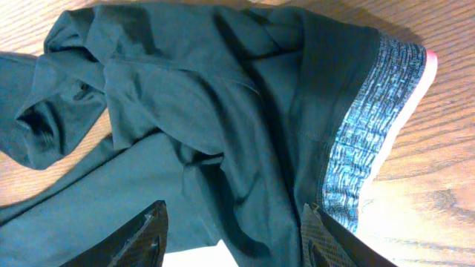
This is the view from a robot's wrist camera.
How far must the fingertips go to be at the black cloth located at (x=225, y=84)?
12.8cm.
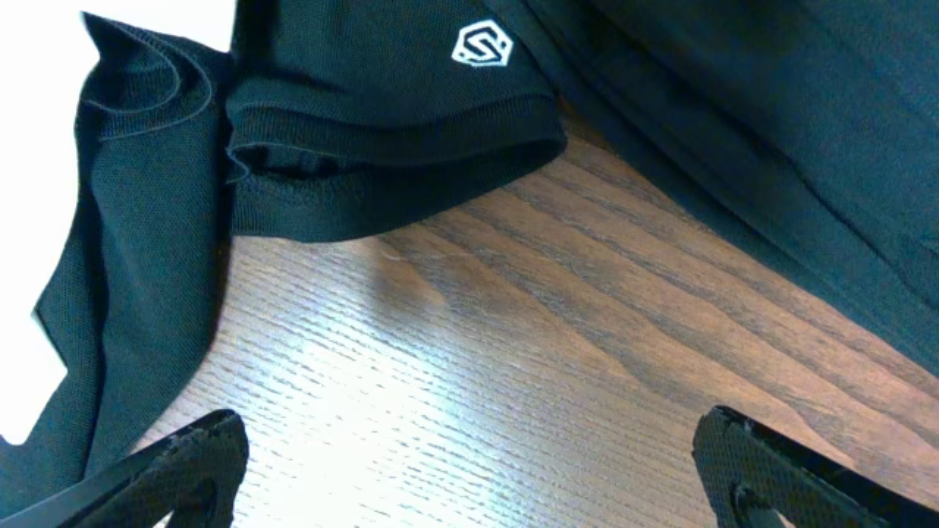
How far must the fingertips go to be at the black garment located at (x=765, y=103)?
14.5cm.
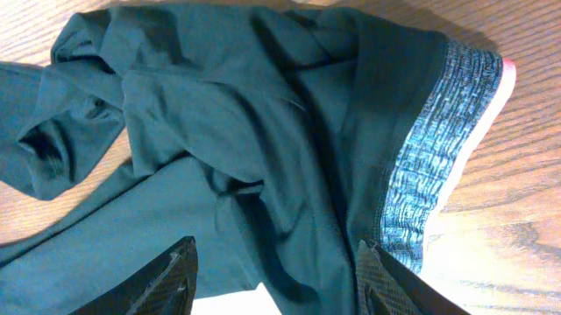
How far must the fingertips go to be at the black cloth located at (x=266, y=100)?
12.9cm.
